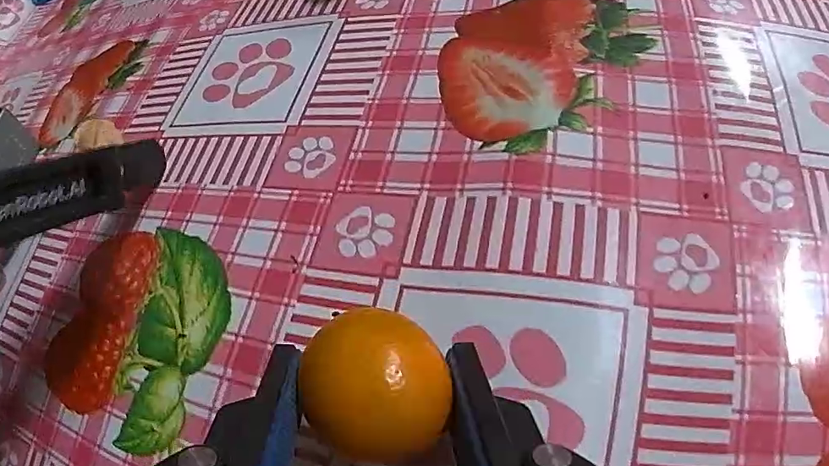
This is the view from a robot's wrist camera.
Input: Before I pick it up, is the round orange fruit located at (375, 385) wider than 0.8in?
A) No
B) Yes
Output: B)
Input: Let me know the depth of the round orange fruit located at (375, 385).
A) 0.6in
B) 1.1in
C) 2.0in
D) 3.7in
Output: D)
